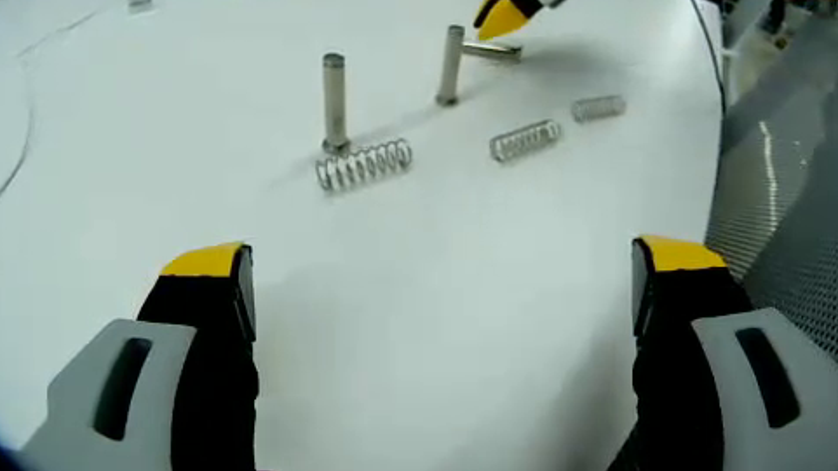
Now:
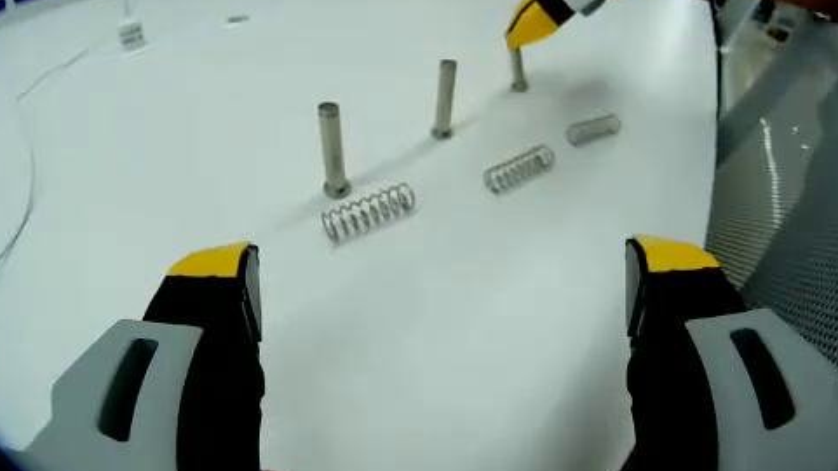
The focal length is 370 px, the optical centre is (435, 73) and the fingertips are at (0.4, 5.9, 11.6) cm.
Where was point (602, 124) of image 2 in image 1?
[607, 104]
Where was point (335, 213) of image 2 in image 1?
[331, 161]
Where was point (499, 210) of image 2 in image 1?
[502, 180]
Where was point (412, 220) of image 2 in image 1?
[409, 178]
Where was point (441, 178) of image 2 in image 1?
[443, 144]
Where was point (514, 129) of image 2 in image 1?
[520, 102]
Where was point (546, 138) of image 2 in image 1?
[552, 112]
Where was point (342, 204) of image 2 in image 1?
[339, 156]
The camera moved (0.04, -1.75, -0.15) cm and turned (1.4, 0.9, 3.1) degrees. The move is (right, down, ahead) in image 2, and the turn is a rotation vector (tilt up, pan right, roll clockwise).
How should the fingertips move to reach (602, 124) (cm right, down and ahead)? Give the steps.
In image 1: (607, 104)
Lens distortion: too large to triangulate
Depth by eye ≈ 27.9 cm
Right of the camera ≈ 13.6 cm
Down from the camera ≈ 4.2 cm
Offset = (right, down, depth) - fingertips = (13.6, 4.2, 27.9) - (0.4, 5.9, 11.6) = (13.2, -1.7, 16.3) cm
If I closed now, would that point be between the fingertips? no
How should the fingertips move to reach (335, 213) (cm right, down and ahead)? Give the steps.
In image 1: (331, 161)
Lens distortion: too large to triangulate
Depth by eye ≈ 18.4 cm
Right of the camera ≈ -5.4 cm
Down from the camera ≈ 7.5 cm
Offset = (right, down, depth) - fingertips = (-5.4, 7.5, 18.4) - (0.4, 5.9, 11.6) = (-5.8, 1.6, 6.8) cm
If I closed now, would that point be between the fingertips? no
